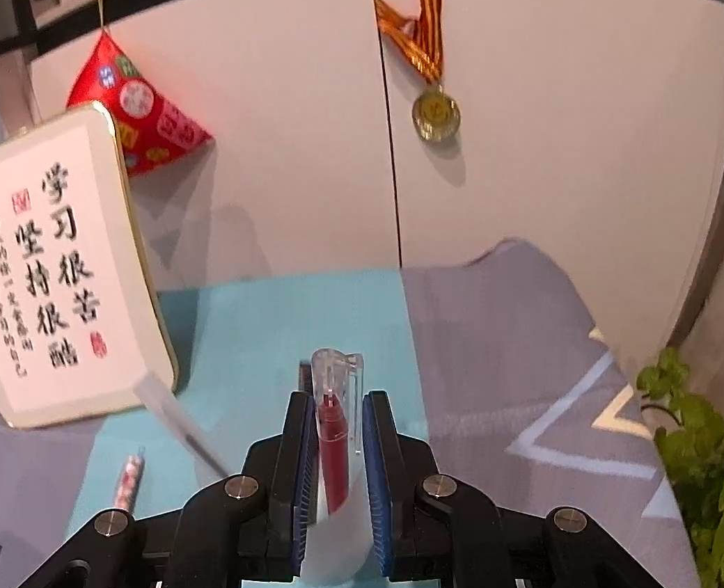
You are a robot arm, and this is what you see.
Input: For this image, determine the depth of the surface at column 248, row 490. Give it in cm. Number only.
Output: 7.7
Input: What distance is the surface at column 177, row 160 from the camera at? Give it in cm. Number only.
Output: 53.7
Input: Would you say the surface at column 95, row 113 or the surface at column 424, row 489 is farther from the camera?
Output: surface at column 95, row 113
